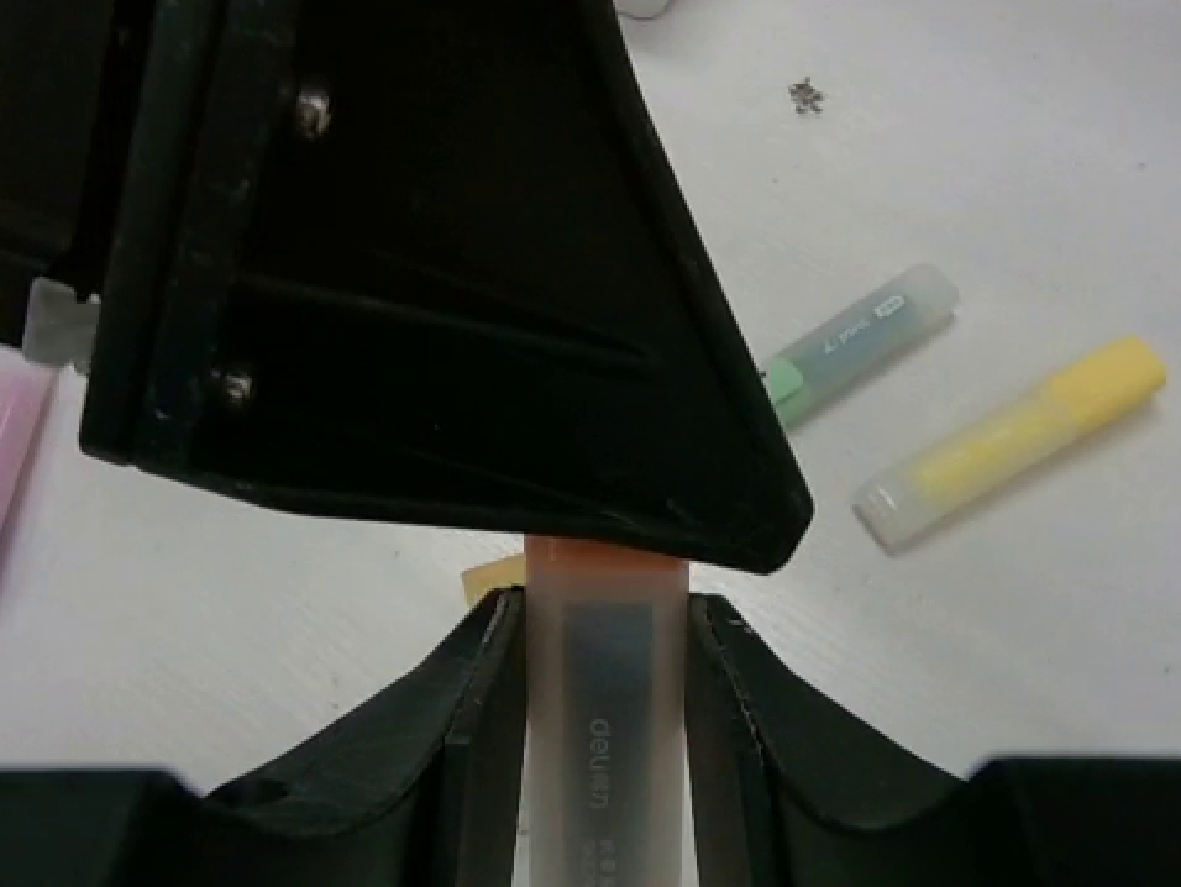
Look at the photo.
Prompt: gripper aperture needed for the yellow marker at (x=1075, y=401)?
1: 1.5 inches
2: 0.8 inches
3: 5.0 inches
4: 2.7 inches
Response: 2

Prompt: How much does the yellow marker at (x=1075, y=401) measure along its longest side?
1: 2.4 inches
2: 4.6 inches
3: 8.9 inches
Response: 2

